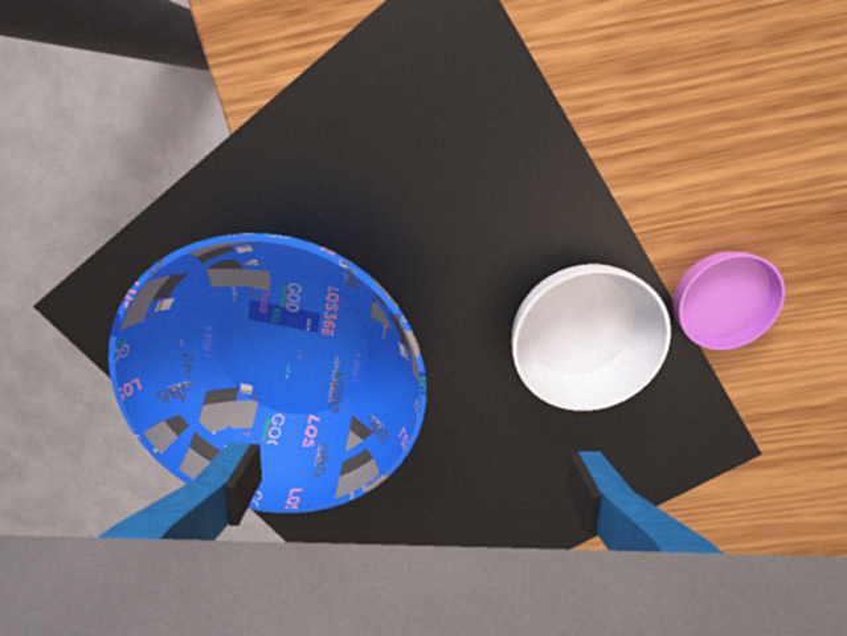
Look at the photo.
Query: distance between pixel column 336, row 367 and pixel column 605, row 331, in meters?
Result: 0.172 m
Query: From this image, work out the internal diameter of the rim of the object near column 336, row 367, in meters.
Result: 0.165 m
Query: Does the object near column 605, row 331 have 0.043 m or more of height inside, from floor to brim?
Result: No
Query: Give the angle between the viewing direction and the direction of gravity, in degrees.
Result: 22 deg
